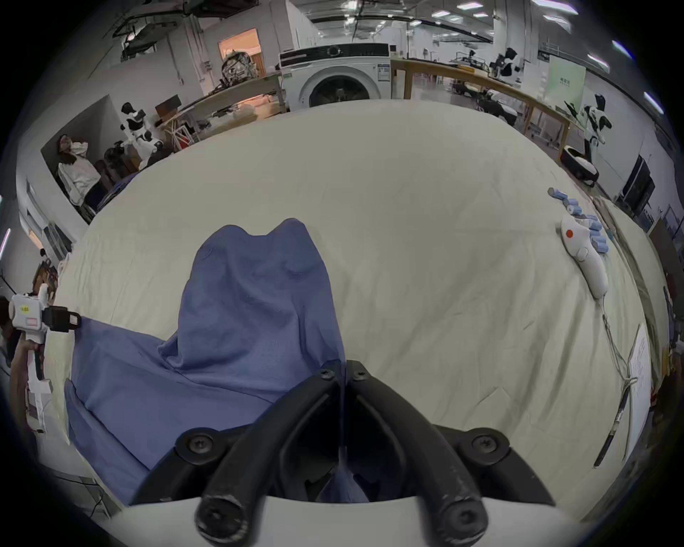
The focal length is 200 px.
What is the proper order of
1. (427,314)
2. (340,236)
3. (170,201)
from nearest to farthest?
(427,314)
(340,236)
(170,201)

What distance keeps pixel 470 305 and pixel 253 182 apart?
0.337m

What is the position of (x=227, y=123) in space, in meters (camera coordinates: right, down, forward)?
(-0.962, -1.254, 1.209)

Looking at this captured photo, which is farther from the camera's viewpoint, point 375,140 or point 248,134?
point 248,134

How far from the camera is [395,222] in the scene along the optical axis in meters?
0.208

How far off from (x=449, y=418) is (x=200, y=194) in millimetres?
465

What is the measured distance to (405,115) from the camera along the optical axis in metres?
0.415

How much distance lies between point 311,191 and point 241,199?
0.111 metres

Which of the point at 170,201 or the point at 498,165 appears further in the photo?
the point at 170,201

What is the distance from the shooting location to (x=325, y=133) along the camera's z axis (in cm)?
37.0

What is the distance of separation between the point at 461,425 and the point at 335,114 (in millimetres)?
672

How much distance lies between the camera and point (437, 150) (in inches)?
11.58

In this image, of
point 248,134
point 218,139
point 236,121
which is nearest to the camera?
point 248,134

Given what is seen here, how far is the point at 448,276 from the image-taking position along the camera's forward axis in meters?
0.168

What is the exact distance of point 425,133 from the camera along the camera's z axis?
0.343m

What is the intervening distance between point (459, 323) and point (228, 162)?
50.0 centimetres

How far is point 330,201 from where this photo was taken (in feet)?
0.777

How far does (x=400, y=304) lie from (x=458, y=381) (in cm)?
7.8

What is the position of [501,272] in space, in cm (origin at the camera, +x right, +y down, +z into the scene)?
(15.9, -0.1, 16.2)

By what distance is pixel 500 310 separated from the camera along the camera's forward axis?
0.472 feet

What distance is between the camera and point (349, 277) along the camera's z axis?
17.9cm

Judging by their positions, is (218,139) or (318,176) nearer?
(318,176)

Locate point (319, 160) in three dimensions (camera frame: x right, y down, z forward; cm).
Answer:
(-3.7, -18.4, 29.7)
